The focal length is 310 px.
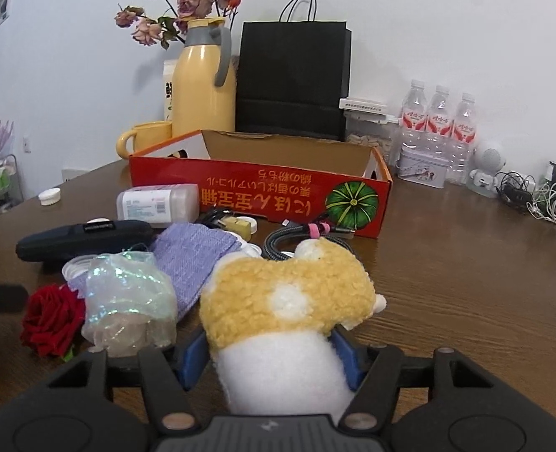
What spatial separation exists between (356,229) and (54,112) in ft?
4.726

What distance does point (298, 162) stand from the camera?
56.1 centimetres

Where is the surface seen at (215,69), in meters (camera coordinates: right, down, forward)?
(-0.123, -0.319, 0.563)

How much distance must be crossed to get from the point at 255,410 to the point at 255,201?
0.286 meters

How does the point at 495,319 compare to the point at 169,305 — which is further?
the point at 495,319

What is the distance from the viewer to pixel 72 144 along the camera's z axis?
1.116 metres

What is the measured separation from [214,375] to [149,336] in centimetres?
4.7

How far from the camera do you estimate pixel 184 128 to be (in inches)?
24.03

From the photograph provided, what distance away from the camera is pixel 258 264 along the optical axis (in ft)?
0.448

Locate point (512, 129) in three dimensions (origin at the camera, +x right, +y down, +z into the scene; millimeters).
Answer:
(585, -258, 587)

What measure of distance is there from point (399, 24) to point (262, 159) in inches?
19.37

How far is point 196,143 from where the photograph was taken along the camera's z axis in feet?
1.802

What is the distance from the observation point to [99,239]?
0.239 metres

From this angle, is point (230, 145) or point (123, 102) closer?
point (230, 145)

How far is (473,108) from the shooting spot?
1.923 ft

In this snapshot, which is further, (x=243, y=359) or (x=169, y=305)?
(x=169, y=305)

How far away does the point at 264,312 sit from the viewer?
11.9cm

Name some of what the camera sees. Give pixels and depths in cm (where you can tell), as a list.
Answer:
- red cardboard box (271, 184): 34.8 cm
- crowded tabletop (479, 282): 28.5 cm
- black paper bag (296, 77): 64.3 cm
- soft toy (287, 302): 12.3 cm
- yellow flask (204, 86): 57.0 cm
- coiled cable (291, 240)
